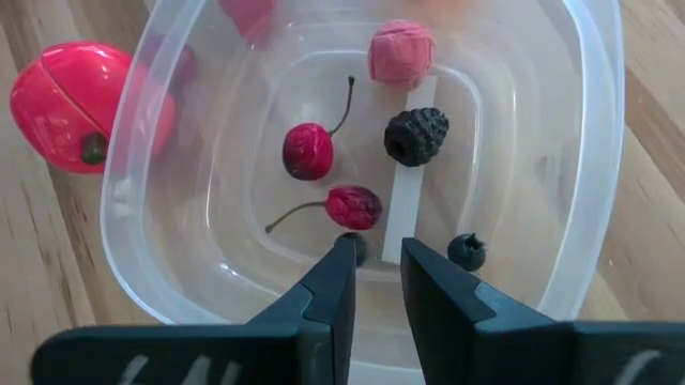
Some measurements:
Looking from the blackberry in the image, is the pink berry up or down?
Up.
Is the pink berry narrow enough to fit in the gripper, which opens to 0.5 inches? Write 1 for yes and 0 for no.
0
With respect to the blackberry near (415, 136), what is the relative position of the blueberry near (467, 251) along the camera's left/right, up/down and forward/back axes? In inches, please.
Right by 0.8 inches; down by 1.8 inches; forward by 0.1 inches.
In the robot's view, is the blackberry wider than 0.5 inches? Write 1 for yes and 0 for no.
1
